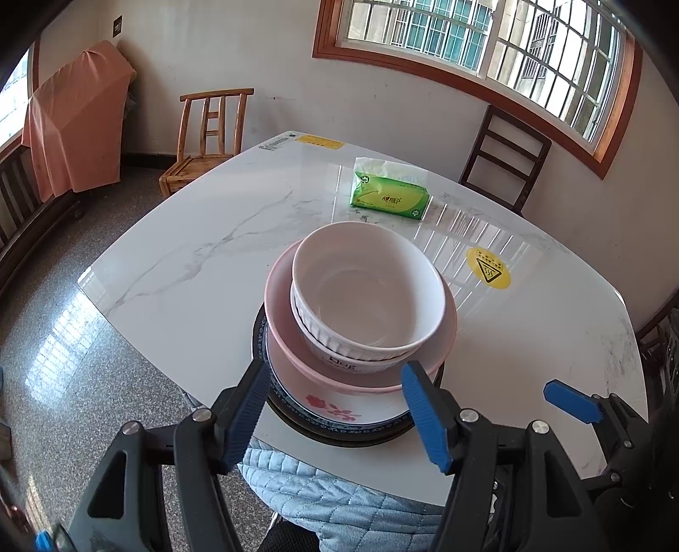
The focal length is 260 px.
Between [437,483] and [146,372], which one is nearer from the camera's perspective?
[437,483]

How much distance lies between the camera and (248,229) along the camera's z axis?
37.8 centimetres

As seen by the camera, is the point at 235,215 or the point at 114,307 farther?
the point at 235,215

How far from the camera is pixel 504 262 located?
426mm

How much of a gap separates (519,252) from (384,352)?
500 mm

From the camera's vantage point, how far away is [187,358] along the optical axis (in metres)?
0.243

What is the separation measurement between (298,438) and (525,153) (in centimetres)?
131.4

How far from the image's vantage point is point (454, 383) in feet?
0.871

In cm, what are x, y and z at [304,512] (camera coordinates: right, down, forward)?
(-4.0, 29.2, 25.4)

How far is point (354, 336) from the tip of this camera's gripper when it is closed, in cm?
6.9

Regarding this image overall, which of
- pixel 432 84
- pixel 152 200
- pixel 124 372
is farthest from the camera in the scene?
pixel 152 200

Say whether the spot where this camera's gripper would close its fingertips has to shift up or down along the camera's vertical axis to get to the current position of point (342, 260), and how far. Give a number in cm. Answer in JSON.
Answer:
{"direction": "up", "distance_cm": 6.3}

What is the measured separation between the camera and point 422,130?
3.164ft

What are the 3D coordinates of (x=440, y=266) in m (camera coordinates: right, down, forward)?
(0.167, -0.043, 0.385)

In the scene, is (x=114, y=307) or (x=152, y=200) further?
(x=152, y=200)

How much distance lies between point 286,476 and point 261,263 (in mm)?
375

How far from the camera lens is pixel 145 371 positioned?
74.6cm

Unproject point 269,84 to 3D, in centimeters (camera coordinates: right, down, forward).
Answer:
(-34.1, -108.5, 99.9)

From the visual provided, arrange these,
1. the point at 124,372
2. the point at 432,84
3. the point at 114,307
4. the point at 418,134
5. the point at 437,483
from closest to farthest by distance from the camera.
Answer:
the point at 437,483
the point at 114,307
the point at 124,372
the point at 432,84
the point at 418,134

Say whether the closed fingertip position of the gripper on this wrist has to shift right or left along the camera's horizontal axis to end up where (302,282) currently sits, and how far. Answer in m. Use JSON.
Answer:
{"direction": "left", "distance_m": 0.022}

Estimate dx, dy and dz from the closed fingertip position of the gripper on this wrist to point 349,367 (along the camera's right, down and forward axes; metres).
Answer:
(0.010, 0.016, 0.041)

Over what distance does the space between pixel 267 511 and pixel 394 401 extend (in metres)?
0.695

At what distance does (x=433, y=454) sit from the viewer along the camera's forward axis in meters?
0.071

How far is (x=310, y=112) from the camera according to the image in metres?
1.068

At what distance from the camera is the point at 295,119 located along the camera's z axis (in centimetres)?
112.0

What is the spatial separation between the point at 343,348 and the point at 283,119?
1391mm
